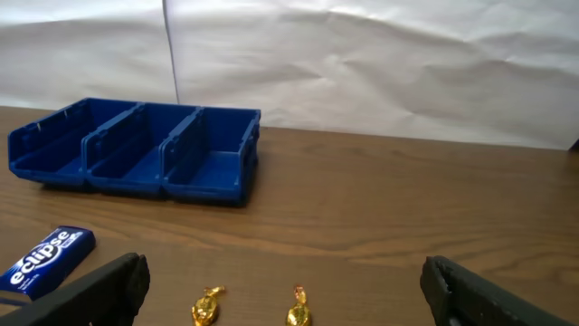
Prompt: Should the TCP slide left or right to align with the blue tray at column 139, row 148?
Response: left

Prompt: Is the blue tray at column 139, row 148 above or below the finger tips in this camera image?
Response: above

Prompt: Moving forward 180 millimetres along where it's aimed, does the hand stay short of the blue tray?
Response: yep

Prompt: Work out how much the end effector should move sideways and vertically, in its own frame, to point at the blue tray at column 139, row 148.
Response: left by 241 millimetres, then down by 124 millimetres

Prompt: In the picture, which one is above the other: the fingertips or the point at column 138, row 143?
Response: the point at column 138, row 143

